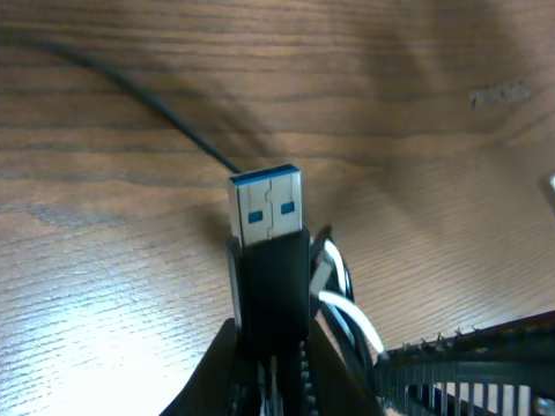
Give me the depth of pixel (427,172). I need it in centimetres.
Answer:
It's 28.5 centimetres away.
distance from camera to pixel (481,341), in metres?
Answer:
Its depth is about 0.142 metres.
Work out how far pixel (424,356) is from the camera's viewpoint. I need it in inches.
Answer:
Around 5.9 inches.
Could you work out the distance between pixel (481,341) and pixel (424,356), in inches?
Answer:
Approximately 0.9 inches.
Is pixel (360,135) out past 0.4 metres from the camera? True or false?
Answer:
false
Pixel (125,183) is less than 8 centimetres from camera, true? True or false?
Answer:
false
